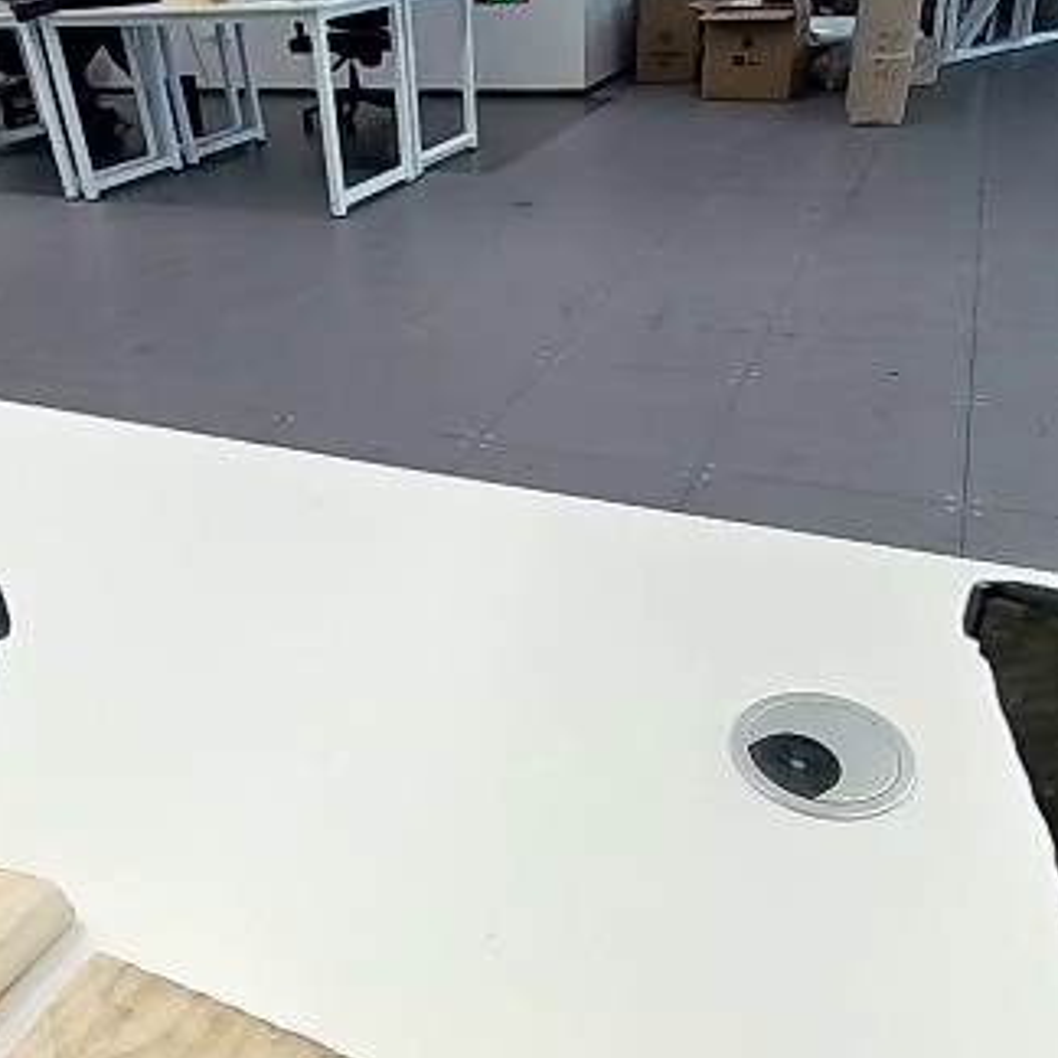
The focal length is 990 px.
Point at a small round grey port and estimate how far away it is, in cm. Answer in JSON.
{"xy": [821, 752], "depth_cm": 33.2}
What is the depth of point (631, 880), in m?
0.293
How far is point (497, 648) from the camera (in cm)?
38.3
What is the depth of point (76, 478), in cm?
54.1
